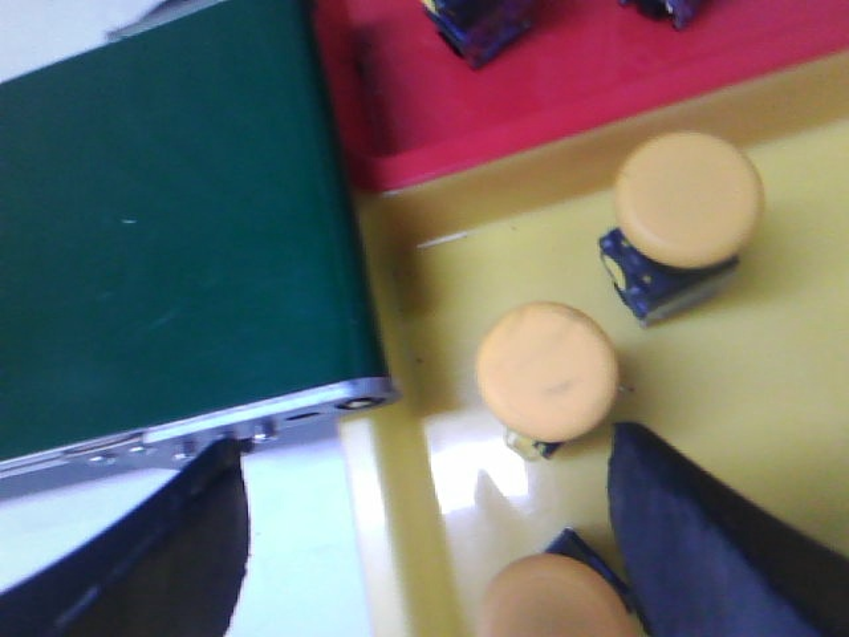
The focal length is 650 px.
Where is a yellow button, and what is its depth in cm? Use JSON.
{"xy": [687, 189], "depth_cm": 18.2}
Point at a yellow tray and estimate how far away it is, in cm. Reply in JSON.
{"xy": [738, 378], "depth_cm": 23.9}
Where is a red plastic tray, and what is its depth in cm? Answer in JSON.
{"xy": [419, 116], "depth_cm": 29.3}
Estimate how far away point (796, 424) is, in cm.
23.1
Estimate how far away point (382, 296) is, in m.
0.259
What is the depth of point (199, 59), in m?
0.242
